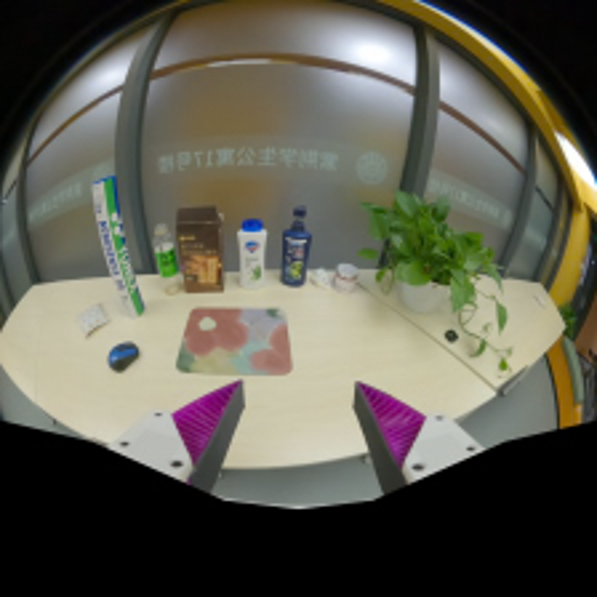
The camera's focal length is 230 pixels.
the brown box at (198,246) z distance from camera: 56 centimeters
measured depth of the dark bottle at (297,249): 64 centimeters
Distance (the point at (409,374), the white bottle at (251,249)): 51 centimeters
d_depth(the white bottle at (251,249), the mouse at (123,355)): 21 centimeters
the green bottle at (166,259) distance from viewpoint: 56 centimeters
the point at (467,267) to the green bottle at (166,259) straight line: 82 centimeters
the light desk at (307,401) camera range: 43 centimeters
